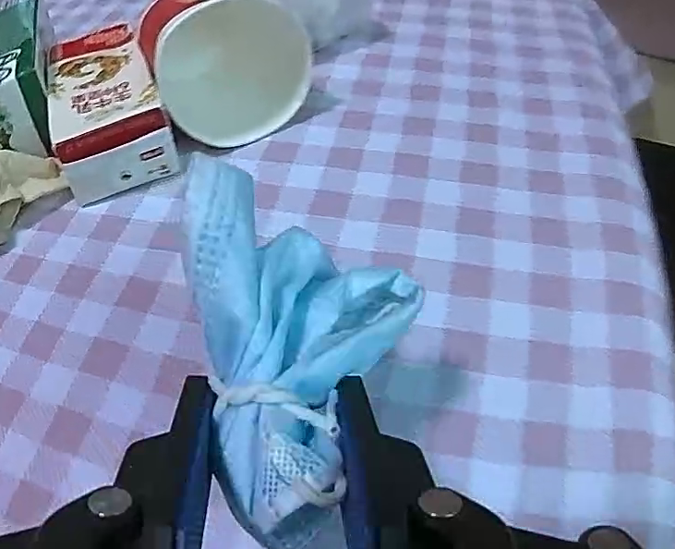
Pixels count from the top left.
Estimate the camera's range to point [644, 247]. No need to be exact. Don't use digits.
twenty centimetres
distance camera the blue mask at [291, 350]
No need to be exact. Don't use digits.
eleven centimetres
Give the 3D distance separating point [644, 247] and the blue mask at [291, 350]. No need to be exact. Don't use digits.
sixteen centimetres
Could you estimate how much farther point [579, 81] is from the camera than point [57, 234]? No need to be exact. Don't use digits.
five centimetres
